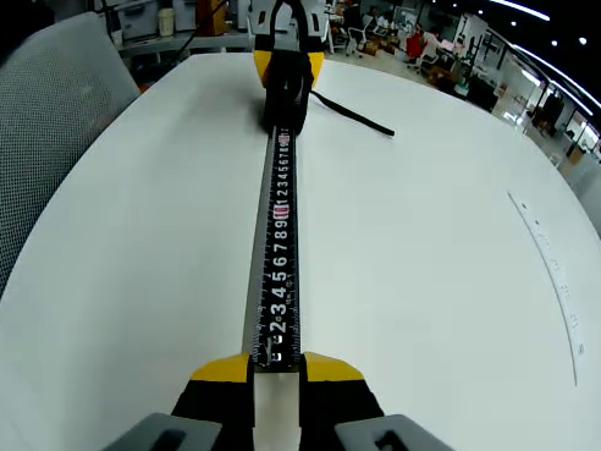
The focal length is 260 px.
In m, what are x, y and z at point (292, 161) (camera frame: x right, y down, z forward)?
(-0.006, -0.055, 0.219)

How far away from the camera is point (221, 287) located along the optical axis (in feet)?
0.498

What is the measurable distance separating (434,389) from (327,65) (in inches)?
24.03

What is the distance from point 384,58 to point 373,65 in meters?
1.067

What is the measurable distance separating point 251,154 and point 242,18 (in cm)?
108.2

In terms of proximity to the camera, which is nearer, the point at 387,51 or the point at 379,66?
the point at 379,66

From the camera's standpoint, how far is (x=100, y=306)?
0.125m

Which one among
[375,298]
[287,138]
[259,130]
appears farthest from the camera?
[259,130]

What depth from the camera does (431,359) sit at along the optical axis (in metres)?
0.139

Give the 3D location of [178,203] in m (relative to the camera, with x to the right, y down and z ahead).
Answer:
(-0.096, -0.018, 0.189)

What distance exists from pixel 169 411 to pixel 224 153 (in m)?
0.221

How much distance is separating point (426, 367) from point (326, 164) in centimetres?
19.8

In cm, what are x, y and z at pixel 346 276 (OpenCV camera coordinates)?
(3.2, 3.5, 17.2)

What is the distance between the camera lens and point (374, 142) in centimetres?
29.6

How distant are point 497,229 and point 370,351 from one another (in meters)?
0.227

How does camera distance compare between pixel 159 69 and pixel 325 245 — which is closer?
pixel 325 245

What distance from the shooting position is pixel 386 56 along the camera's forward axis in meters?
4.237

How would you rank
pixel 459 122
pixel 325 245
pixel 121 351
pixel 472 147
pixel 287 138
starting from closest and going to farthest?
pixel 121 351
pixel 325 245
pixel 287 138
pixel 472 147
pixel 459 122

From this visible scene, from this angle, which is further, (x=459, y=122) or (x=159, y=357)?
(x=459, y=122)

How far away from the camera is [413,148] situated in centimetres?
30.8

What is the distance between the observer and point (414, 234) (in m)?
0.209

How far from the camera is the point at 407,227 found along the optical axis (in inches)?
8.33

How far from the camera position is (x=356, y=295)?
0.537ft
